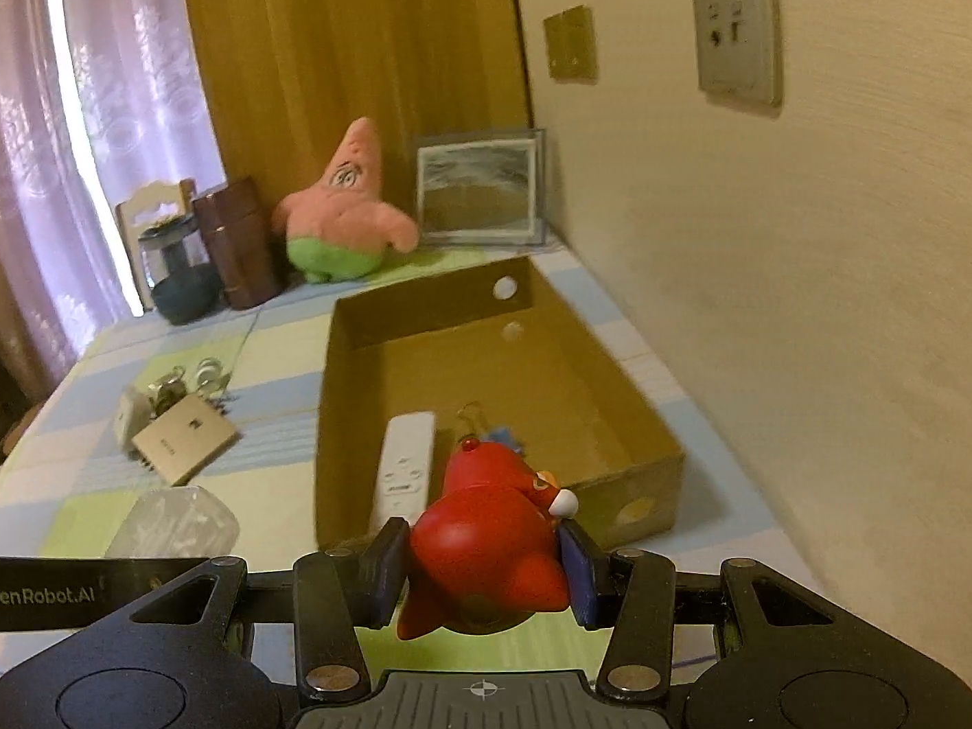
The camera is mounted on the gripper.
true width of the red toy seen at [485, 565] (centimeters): 3.6
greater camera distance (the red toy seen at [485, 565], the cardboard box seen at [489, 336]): cardboard box
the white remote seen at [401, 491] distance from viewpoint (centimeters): 35.1
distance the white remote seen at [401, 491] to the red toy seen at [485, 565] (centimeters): 24.3
